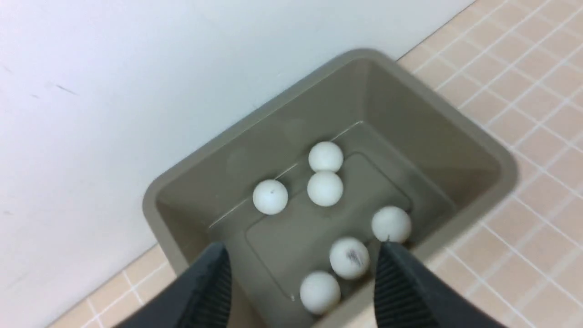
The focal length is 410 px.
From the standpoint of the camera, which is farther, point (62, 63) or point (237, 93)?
point (237, 93)

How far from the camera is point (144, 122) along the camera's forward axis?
35.2 cm

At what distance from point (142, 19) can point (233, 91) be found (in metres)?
0.123

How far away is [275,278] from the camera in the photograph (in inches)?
16.89

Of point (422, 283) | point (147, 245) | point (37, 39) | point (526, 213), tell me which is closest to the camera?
point (422, 283)

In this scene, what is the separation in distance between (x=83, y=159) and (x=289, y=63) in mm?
211

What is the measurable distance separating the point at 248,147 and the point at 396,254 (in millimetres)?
336

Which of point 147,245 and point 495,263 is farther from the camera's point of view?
point 147,245

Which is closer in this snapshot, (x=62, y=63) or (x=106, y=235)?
(x=62, y=63)

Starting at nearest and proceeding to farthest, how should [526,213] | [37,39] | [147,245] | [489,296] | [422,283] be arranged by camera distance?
[422,283] < [37,39] < [489,296] < [526,213] < [147,245]

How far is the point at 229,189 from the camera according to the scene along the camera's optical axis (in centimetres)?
45.8

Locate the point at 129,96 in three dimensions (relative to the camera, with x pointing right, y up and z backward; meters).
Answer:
(-0.129, 0.057, -0.324)

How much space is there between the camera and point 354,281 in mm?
415

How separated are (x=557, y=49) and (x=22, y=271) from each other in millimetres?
655

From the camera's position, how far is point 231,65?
1.210ft

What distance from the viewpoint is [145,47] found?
302mm

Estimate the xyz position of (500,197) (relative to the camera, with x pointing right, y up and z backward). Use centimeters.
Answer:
(17.4, -2.4, -34.9)

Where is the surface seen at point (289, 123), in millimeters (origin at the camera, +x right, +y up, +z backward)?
(-4, 50, -444)

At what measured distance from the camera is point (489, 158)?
36.7cm

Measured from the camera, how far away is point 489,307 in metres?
0.392

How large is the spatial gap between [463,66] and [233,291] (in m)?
0.400

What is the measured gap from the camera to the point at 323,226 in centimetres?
44.9

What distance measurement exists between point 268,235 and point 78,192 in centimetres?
19.2
